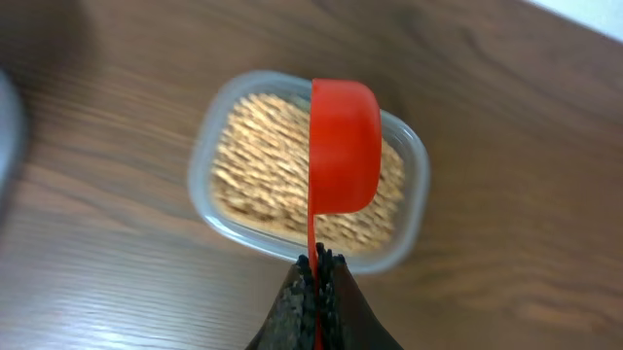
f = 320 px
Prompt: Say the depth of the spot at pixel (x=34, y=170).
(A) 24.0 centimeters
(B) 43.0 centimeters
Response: (A) 24.0 centimeters

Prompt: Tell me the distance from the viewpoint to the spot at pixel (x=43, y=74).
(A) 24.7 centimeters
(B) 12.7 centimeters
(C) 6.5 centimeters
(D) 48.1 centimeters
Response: (A) 24.7 centimeters

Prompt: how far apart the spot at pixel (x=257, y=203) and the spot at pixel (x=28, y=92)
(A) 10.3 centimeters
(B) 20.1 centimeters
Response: (B) 20.1 centimeters

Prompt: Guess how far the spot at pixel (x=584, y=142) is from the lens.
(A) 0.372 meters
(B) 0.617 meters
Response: (A) 0.372 meters

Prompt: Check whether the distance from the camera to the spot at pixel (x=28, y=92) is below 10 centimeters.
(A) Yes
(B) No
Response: (B) No

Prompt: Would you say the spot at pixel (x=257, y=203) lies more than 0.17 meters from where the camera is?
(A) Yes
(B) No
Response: (A) Yes

